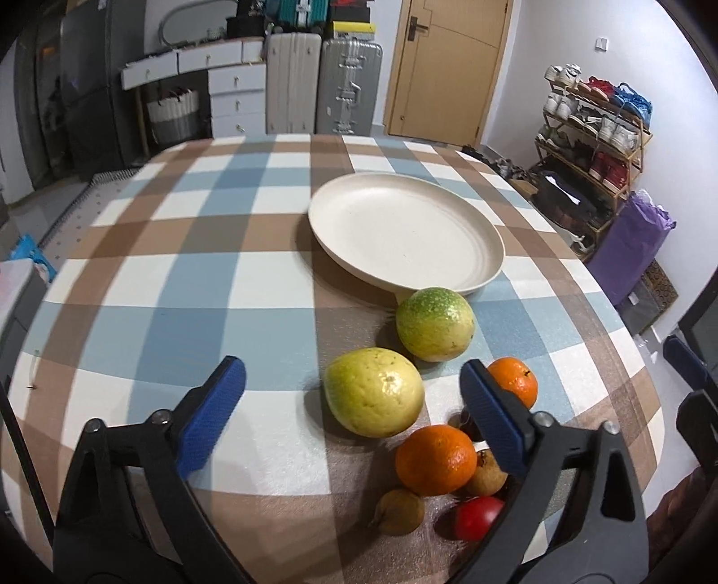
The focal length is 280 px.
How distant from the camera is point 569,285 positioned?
26.6cm

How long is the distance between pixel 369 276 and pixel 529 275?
202 mm

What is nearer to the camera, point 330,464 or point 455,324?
point 330,464

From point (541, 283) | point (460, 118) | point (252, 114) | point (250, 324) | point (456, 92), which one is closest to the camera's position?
point (250, 324)

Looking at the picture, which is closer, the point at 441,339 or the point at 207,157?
the point at 441,339

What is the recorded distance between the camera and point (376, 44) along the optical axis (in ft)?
3.813

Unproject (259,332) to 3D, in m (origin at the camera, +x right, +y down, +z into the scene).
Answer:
(-0.064, 0.036, 0.183)

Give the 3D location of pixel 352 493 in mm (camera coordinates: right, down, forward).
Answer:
(1, 115, 117)

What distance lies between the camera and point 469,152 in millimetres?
1797

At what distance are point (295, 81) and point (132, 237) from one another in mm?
1519

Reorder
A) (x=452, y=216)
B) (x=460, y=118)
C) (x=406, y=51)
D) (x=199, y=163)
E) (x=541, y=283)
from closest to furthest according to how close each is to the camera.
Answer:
(x=541, y=283) < (x=452, y=216) < (x=199, y=163) < (x=406, y=51) < (x=460, y=118)

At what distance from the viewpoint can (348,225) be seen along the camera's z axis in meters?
0.276

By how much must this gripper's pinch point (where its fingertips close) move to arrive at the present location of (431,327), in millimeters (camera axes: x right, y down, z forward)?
(47, -8, 23)

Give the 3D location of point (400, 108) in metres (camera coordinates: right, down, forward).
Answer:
(0.408, -1.423, 1.937)

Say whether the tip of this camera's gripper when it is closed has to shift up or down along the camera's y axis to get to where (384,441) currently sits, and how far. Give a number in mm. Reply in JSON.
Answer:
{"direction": "down", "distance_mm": 58}

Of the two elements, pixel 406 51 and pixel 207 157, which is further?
pixel 406 51

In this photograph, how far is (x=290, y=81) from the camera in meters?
1.270

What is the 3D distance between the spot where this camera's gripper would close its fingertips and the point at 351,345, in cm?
5.6

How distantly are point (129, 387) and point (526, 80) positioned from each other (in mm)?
2681

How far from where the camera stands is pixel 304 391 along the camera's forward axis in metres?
0.158

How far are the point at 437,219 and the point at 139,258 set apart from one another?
330 millimetres

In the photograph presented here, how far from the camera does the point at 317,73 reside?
1.259m

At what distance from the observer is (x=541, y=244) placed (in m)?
0.322

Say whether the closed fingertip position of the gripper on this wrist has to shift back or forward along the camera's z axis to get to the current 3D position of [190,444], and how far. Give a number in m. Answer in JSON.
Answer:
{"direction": "back", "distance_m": 0.073}

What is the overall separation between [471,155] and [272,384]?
213.4 centimetres

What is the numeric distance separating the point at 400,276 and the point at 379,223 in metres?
0.078

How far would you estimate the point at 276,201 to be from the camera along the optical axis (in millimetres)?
306
